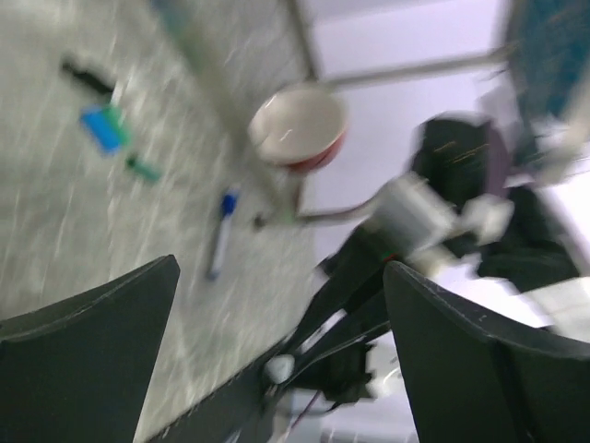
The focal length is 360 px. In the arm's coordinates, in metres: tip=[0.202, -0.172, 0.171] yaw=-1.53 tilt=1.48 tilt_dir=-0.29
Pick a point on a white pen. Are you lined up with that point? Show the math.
White pen: pixel (230, 197)
Where the gripper would land if lowered straight down: (1, 281)
Gap right in the picture: about 0.212 m
Gap up in the picture: about 0.138 m
Picture right, in the arm's axes = (cos(yaw), sin(yaw)) = (cos(-1.53), sin(-1.53)) = (0.041, -0.999)
Picture up, in the arm's axes = (-sin(yaw), cos(yaw)) = (0.999, 0.041)
Move = gap right * picture right + gap up * picture up = 0.212 * (0.041, -0.999) + 0.138 * (0.999, 0.041) = (0.147, -0.206) m
New position = tip + move = (0.202, -0.172) + (0.147, -0.206) = (0.349, -0.378) m
Distance to move = sqrt(0.147^2 + (-0.206)^2) = 0.253 m
Lined up (within 0.02 m)? 0.253 >= 0.02, so no
